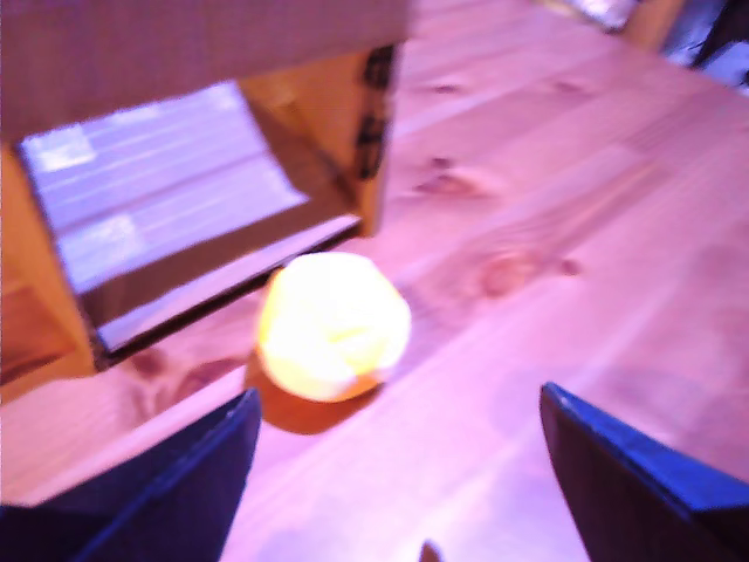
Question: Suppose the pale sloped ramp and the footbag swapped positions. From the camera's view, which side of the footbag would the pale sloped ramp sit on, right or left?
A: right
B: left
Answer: A

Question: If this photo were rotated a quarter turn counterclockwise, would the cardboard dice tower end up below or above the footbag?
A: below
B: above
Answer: A

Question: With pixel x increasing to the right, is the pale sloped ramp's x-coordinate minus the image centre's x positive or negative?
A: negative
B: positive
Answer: A

